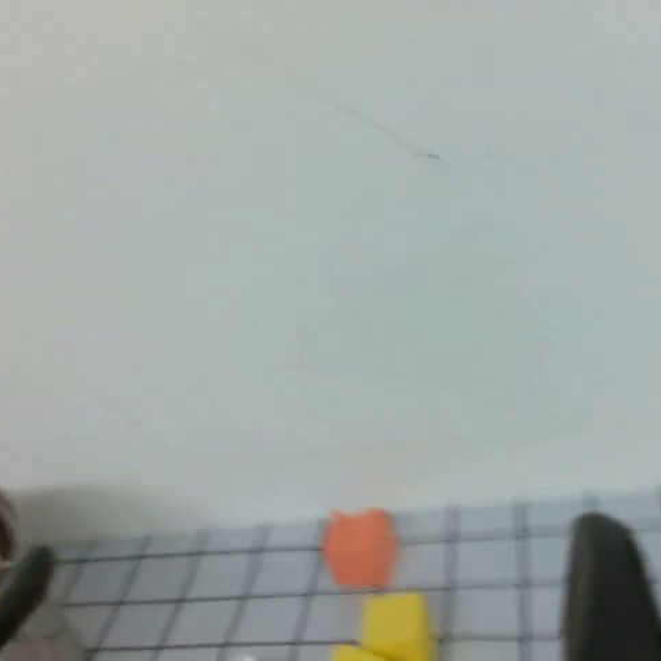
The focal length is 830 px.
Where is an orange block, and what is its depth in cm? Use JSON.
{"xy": [358, 540], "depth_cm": 57.4}
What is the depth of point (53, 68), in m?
0.465
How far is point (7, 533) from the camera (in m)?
0.501
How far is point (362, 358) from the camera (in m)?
0.551
